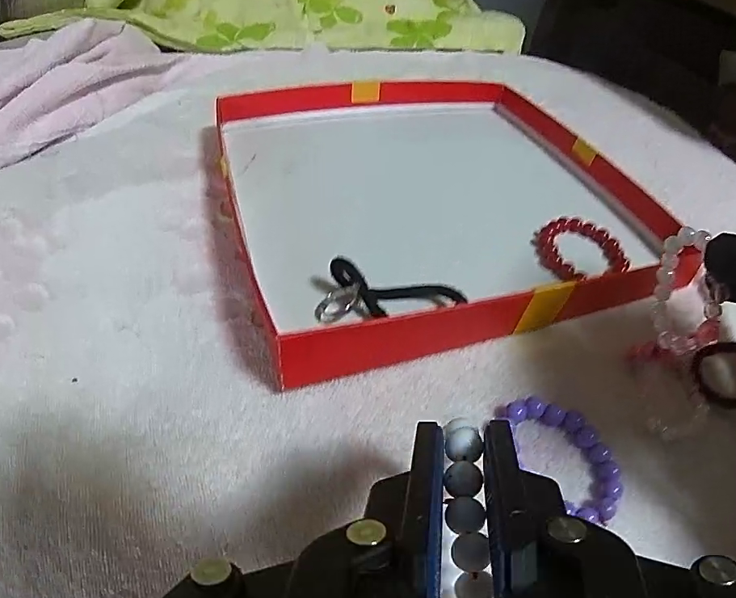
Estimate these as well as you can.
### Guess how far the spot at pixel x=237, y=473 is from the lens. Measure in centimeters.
Approx. 17.7cm

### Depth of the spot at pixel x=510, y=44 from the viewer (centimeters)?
Approx. 66.5cm

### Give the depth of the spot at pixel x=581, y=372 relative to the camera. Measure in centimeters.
Approx. 21.5cm

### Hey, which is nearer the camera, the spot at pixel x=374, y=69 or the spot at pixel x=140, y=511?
The spot at pixel x=140, y=511

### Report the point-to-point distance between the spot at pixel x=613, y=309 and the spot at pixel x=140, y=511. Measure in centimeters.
Approx. 25.1cm

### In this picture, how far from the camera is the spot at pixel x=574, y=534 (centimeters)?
Approx. 7.0cm

